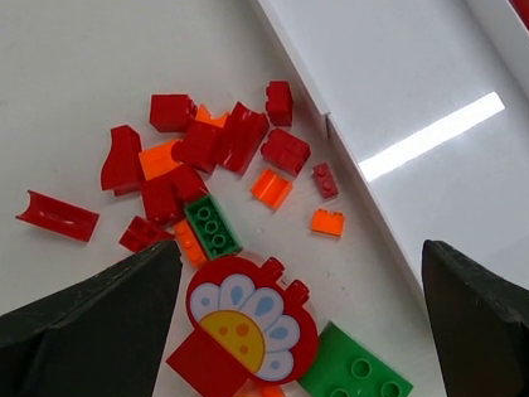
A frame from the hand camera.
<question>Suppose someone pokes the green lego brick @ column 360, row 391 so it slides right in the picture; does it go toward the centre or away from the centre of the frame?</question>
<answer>Away from the centre</answer>
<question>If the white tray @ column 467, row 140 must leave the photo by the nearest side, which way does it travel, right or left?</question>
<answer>Right</answer>
